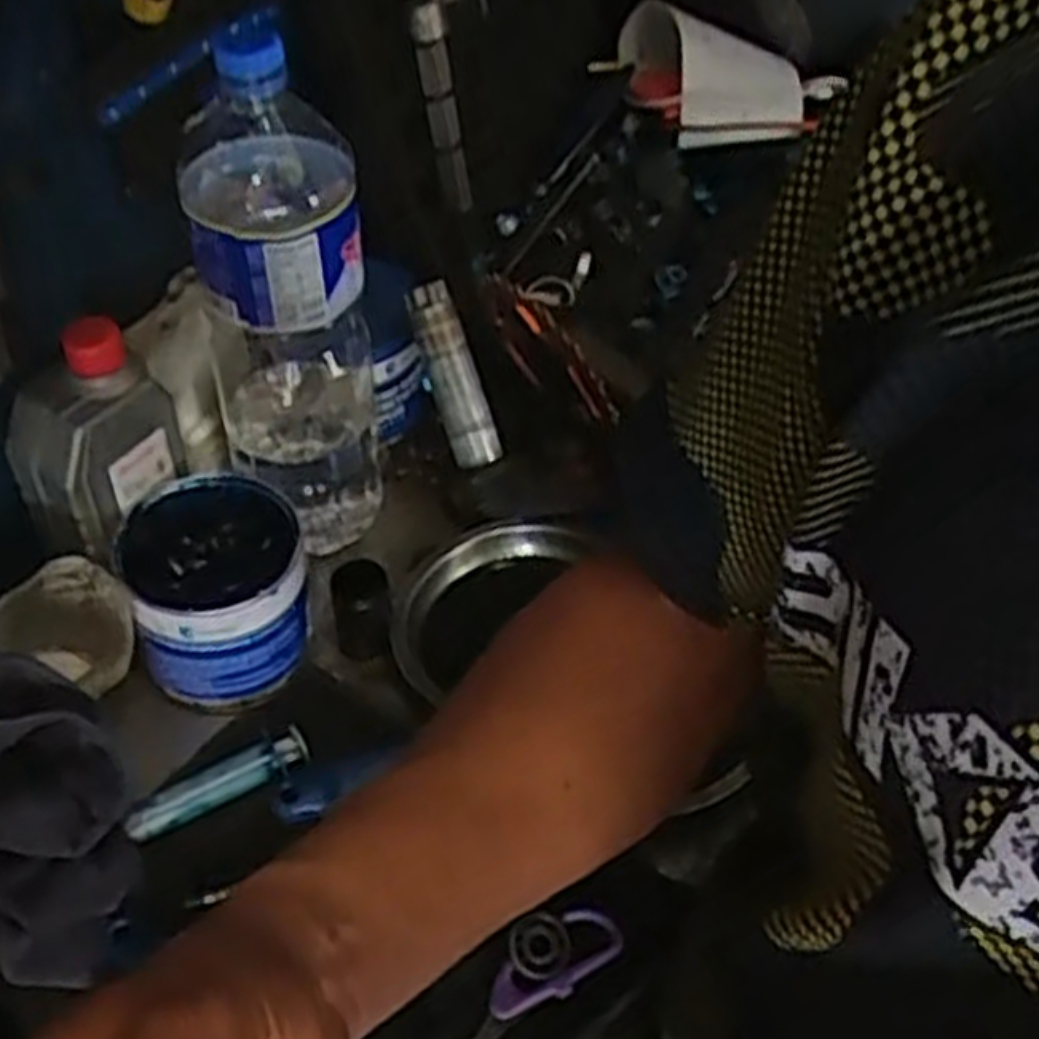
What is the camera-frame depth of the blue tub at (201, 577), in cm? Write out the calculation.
Opposite edges: (211, 474), (211, 712)
Real span across the view ≈ 13.5 cm
Apparent span = 712 - 474 = 238 px
Focal length ≈ 1200 px
Depth = focal length * real span / apparent span = 1200 * 13.5 / 238 = 68.1 cm
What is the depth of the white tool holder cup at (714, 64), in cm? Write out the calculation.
Opposite edges: (617, 41), (814, 127)
Real span across the view ≈ 16.0 cm
Apparent span = sqrt((814 - 617)^2 + (127 - 41)^2) = 215 px
Depth = focal length * real span / apparent span = 1200 * 16.0 / 215 = 89.3 cm
